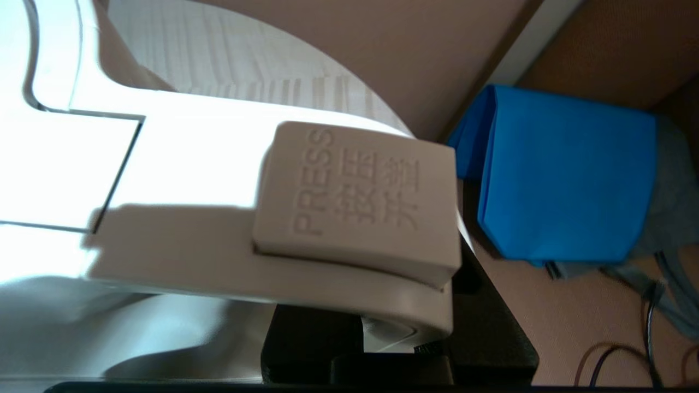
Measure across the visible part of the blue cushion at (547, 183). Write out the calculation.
True size ≈ 24.3 cm
Edge pixels: (536, 260), (561, 96)
Size in pixels = √((561 - 536)² + (260 - 96)²) = 166 px
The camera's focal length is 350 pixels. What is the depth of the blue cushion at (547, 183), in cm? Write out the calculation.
Depth = focal length · true size / size in pixels = 350 · 24.3 / 166 = 51.2 cm
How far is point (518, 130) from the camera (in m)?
0.480
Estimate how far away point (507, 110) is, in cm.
47.5
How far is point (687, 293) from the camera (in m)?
0.537
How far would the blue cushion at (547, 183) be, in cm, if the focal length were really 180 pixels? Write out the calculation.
Depth = focal length · true size / size in pixels = 180 · 24.3 / 166 = 26.3 cm
